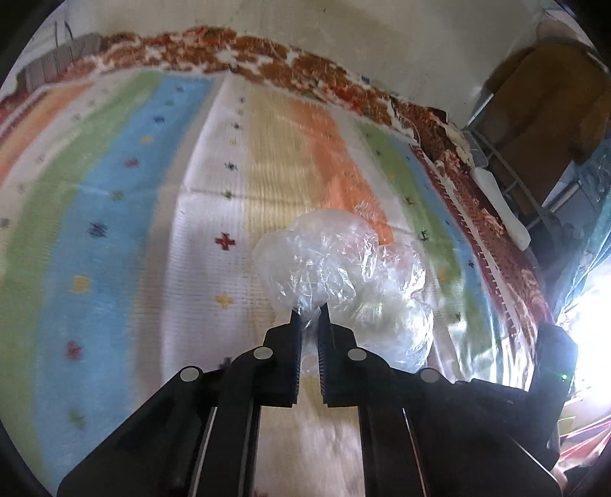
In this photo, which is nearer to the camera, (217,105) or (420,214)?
(217,105)

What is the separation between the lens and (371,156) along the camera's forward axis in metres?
0.48

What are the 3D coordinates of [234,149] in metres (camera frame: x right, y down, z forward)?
(-0.105, -0.144, 0.294)

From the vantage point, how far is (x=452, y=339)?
280 mm

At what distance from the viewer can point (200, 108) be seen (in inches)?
12.80

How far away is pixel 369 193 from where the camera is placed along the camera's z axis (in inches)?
14.59

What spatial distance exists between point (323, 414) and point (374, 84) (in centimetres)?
104.4

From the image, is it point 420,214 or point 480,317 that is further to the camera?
point 420,214

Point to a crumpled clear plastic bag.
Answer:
(336, 260)

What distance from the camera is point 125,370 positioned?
0.397ft

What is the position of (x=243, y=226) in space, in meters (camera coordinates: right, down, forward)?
(-0.068, -0.027, 0.234)

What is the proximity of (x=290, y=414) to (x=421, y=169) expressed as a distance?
2.164 ft

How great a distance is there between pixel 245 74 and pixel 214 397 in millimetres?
700

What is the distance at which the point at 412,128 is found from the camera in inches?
29.48

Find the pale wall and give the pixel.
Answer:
(382, 46)

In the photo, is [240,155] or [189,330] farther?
[240,155]

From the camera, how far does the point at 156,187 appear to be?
21.6 cm

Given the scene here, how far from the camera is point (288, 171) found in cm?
31.0
